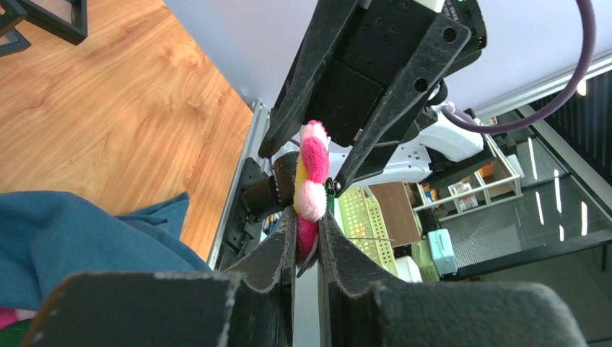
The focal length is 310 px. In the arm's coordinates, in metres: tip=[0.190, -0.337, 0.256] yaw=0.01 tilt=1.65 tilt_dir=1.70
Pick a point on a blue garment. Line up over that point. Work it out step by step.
Blue garment: at (64, 238)
Spot straight below the gripper: (42, 326)
Gap right in the image ≈ -0.047 m, ignoring height (the point only appears right of the landing spot because of the viewpoint)
Gap up in the image ≈ 0.015 m
Image right, in the arm's axes = (cos(yaw), sin(yaw)) = (cos(0.01), sin(0.01)) = (1.000, 0.010)
Image up, in the arm's axes = (-sin(yaw), cos(yaw)) = (-0.010, 1.000)
Move = gap right × image right + gap up × image up = -0.047 × (1.000, 0.010) + 0.015 × (-0.010, 1.000) = (-0.047, 0.015) m
Goal = tip + move = (0.190, -0.337) + (-0.047, 0.015) = (0.143, -0.322) m
Distance to move = √((-0.047)² + 0.015²) = 0.049 m
Lined up already (within 0.02 m)? 0.049 ≥ 0.02, so no
